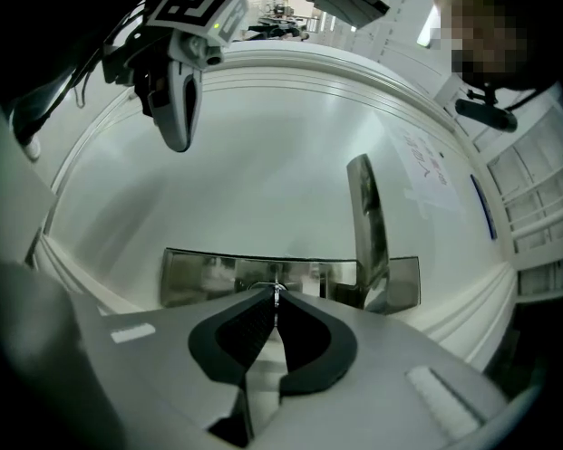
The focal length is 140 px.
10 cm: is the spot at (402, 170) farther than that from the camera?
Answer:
Yes.
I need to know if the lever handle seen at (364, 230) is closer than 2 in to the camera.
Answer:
No.
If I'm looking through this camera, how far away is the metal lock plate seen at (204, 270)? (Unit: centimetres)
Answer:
12.8
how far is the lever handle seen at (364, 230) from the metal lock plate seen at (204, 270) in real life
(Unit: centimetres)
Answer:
15.3
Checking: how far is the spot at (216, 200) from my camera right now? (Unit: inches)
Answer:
6.4
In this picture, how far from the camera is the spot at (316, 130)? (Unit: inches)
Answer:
8.4
